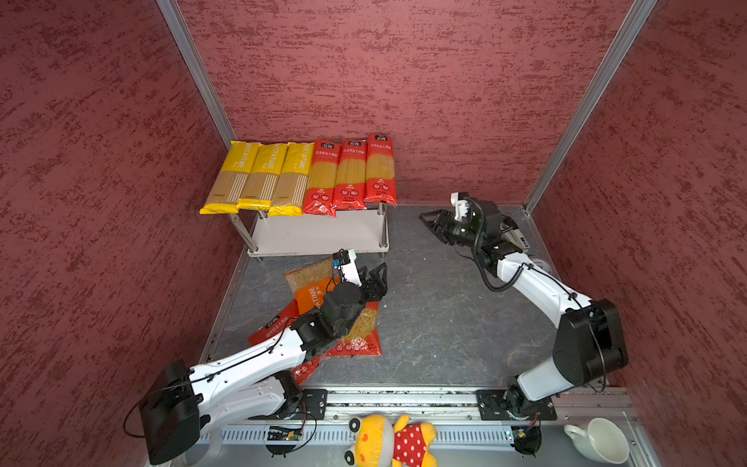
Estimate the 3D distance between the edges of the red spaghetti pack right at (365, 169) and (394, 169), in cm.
8.3
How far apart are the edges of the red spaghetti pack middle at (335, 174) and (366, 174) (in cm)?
8.7
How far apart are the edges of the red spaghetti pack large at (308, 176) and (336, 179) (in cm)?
7.8
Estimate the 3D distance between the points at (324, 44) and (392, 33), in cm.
18.9
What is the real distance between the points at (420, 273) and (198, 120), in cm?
86.8
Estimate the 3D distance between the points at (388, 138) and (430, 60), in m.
0.245
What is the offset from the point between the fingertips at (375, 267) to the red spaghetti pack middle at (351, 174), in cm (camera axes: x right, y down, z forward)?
-6.9, -25.7, 2.5
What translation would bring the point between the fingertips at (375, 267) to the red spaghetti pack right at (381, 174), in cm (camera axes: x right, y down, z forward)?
1.6, -25.6, 3.1
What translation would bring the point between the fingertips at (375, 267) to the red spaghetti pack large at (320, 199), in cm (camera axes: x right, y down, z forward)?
-14.4, -18.0, -3.0
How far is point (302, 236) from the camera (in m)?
1.037
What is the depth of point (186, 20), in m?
0.751
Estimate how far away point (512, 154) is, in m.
1.067
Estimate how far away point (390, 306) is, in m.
0.940
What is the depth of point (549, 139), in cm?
102.2
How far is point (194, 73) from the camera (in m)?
0.824
